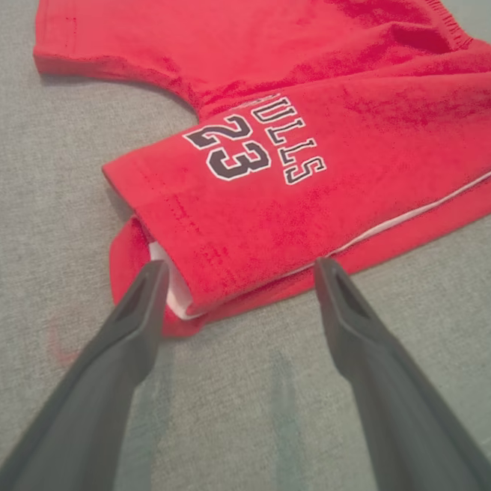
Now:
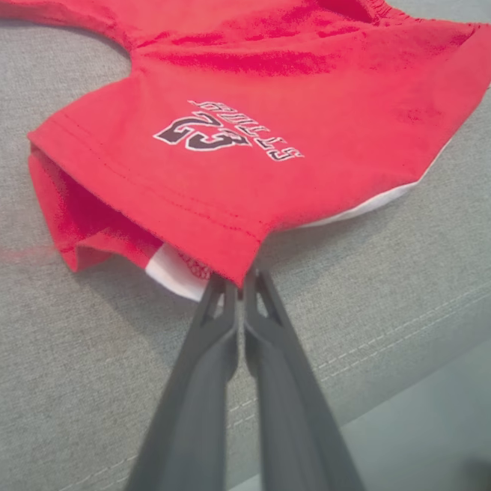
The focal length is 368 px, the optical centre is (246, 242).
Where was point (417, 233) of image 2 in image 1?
out of view
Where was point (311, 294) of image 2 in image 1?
hidden
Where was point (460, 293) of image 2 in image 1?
out of view
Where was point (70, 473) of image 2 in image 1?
out of view
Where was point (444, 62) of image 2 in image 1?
out of view
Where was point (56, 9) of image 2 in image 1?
[116, 63]
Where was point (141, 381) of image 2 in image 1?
out of view
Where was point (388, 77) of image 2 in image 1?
[485, 120]
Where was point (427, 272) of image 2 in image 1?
out of view
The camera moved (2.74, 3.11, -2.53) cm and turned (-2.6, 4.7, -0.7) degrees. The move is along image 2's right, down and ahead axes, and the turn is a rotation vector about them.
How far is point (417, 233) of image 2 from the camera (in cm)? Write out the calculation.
In image 1: out of view, so can't triangulate
Depth by eye ≈ 22.8 cm
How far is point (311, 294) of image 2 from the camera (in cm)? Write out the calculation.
In image 1: hidden, so can't triangulate
Depth by eye ≈ 19.3 cm
